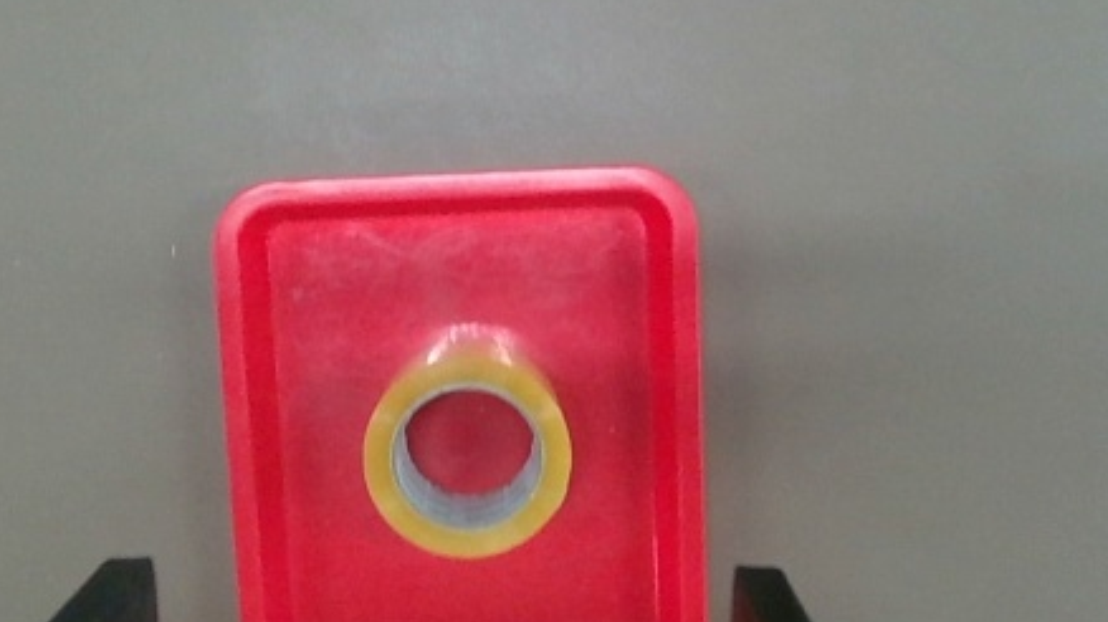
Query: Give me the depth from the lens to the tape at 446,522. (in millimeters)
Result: around 533 mm
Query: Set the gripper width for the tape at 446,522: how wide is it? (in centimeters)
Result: around 11.2 cm
